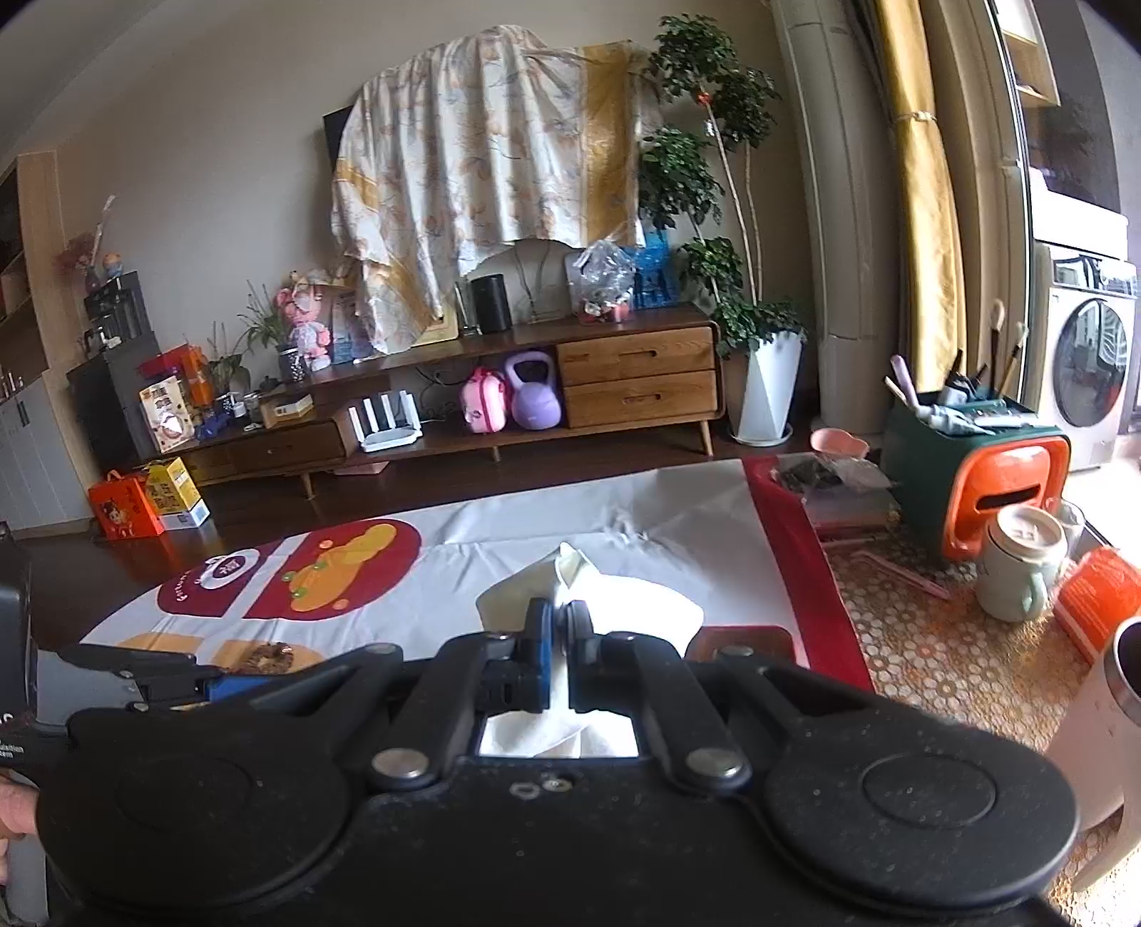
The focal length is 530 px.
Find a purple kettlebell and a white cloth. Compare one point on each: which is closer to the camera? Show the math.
Purple kettlebell: pixel (536, 410), depth: about 179.3 cm
White cloth: pixel (493, 140), depth: about 154.6 cm
Comparison: 154.6 < 179.3
Closer to the camera: white cloth
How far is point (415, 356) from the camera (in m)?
1.853
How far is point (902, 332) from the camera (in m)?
1.372
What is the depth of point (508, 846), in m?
0.044
